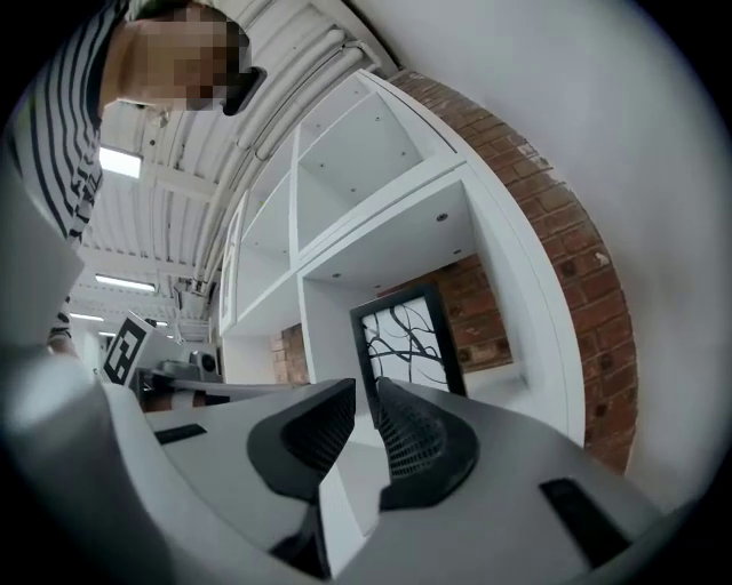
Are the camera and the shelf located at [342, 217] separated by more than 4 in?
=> yes
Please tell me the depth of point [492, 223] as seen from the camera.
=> 12.1 cm
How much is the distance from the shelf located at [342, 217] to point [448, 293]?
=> 32.6 cm
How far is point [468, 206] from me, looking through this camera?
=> 17.2 cm
